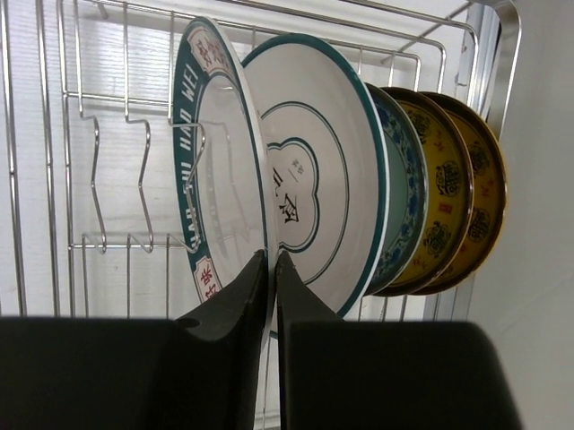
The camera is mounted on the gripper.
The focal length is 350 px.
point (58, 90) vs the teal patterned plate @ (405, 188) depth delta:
1.7 inches
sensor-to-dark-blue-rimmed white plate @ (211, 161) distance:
8.4 inches
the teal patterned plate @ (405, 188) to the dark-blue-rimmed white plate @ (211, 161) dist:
4.7 inches
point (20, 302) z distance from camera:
10.9 inches
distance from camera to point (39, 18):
9.6 inches
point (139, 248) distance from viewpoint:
11.7 inches
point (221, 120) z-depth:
7.5 inches
